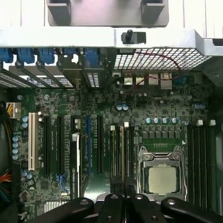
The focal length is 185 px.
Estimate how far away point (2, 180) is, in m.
0.24
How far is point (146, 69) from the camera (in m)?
0.26
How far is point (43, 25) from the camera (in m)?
0.31
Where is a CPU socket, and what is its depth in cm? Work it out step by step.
Location: (163, 178)
Edge pixels: (137, 174), (184, 172)
Apparent span = √((184 − 137)² + (174 − 172)²) = 47 px
Real span ≈ 7.5 cm
Depth = focal length × real span ÷ apparent span = 185 × 7.5 ÷ 47 = 29.5 cm
